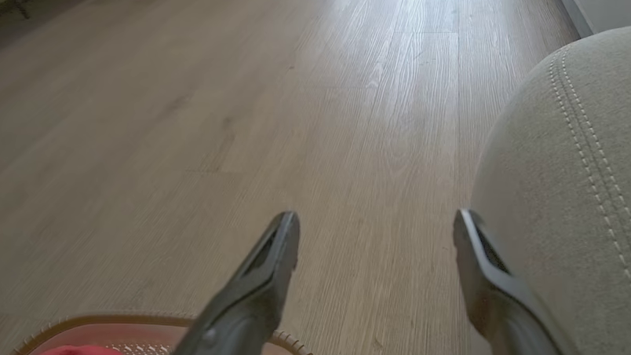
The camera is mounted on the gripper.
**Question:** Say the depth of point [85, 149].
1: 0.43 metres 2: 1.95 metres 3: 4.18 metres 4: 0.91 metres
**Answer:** 4

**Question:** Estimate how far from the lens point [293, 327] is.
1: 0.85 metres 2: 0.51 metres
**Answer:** 2

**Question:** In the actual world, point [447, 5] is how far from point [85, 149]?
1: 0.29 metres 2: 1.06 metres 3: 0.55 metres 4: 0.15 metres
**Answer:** 2

